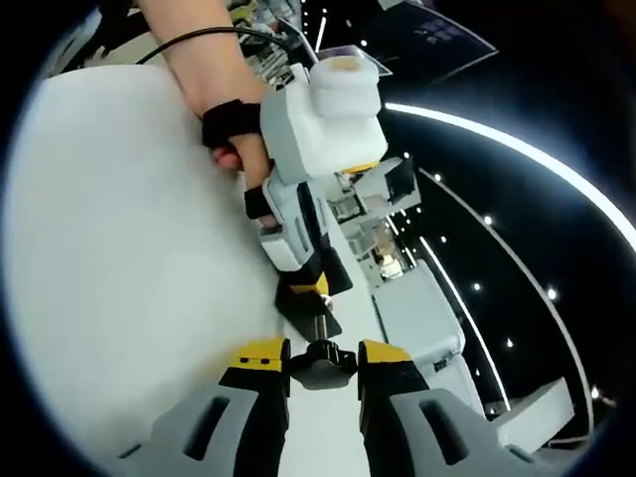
Input: Answer this for the image: the spot at (452, 176) closer to the camera than the spot at (316, 84)?
Output: No.
Input: what's the real distance the spot at (209, 99) to the knob at (322, 364)
Give it in meters. Just the number.
Output: 0.174
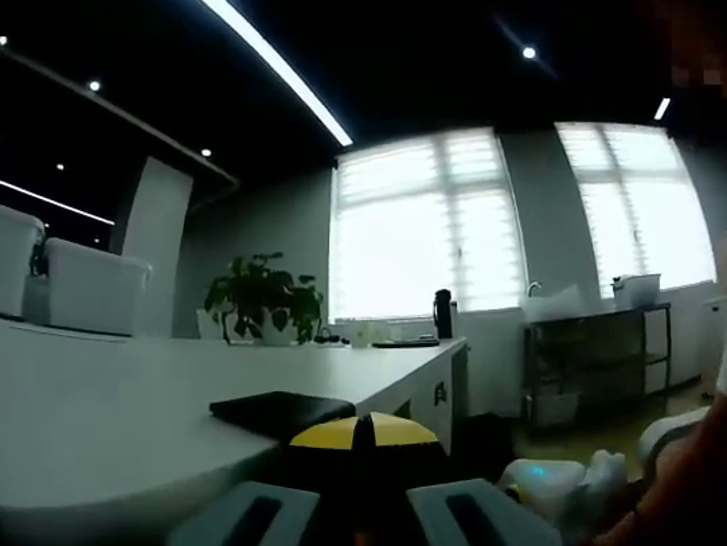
Input: Answer this for the image: the black folder at (282, 412) closer to the camera than the spot at (578, 217)?
Output: Yes.
Input: what's the real distance the black folder at (282, 412) to the spot at (268, 320)
Give it in meters. Just the number.
Output: 0.832
